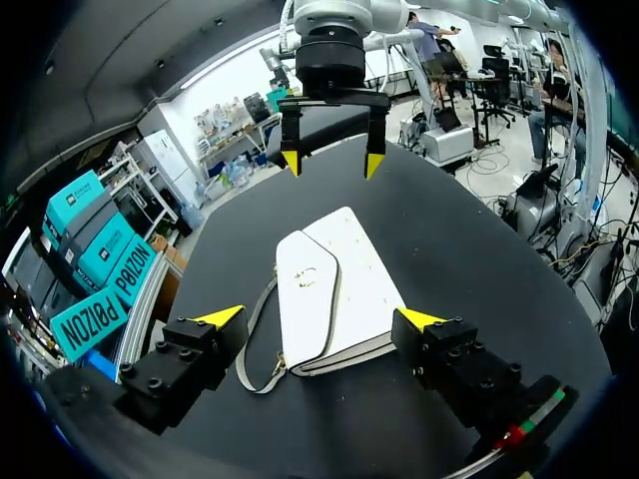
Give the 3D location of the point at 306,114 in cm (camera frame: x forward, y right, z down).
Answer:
(173.9, -12.3, -115.7)

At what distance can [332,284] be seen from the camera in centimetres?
21.2

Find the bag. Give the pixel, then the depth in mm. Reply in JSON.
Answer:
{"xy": [334, 300], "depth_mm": 200}

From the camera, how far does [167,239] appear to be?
3.097 metres

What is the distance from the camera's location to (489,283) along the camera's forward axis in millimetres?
185

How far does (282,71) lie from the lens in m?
1.013

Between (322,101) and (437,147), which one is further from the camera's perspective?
(437,147)

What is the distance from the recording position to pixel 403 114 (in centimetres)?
310.3

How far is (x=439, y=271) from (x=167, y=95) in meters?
6.006

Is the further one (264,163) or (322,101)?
(264,163)

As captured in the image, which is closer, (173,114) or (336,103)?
(336,103)

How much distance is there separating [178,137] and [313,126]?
4.413m

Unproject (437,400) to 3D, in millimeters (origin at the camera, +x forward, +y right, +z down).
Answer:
(131, 112, 154)

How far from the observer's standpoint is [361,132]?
103.9 cm

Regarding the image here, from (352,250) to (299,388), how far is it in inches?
6.90

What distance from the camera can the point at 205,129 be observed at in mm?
4188

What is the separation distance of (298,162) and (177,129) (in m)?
5.377

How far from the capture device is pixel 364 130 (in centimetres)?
103.3
